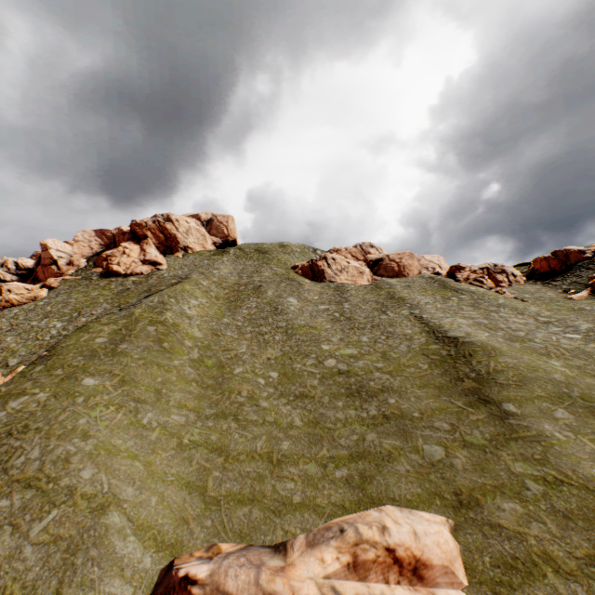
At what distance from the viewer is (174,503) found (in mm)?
14773

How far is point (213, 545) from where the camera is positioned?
39.6 ft

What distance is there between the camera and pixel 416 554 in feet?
36.4

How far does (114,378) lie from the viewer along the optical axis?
76.0ft

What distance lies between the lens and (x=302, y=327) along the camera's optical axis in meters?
37.2

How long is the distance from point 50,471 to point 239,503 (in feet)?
30.8

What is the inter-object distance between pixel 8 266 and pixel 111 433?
73.1 meters

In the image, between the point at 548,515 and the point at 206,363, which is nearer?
the point at 548,515

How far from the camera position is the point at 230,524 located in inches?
565

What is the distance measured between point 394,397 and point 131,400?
766 inches

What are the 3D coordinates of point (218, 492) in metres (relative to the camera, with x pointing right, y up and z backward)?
(-4.29, -10.52, -16.06)

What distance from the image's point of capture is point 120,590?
436 inches

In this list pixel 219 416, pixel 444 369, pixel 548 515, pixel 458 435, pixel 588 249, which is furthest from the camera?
pixel 588 249

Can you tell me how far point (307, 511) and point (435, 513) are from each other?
610 centimetres

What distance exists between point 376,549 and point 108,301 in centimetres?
5390

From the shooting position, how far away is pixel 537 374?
2219 centimetres

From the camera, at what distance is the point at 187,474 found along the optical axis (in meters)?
16.8

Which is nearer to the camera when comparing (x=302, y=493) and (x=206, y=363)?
(x=302, y=493)

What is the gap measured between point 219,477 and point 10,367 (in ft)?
109

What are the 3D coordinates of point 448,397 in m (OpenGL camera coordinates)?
(11.08, -7.33, -21.83)

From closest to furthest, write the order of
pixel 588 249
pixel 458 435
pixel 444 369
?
pixel 458 435, pixel 444 369, pixel 588 249

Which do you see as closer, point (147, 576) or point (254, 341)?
point (147, 576)

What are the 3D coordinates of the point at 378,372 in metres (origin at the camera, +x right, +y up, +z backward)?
(7.31, -6.72, -26.72)
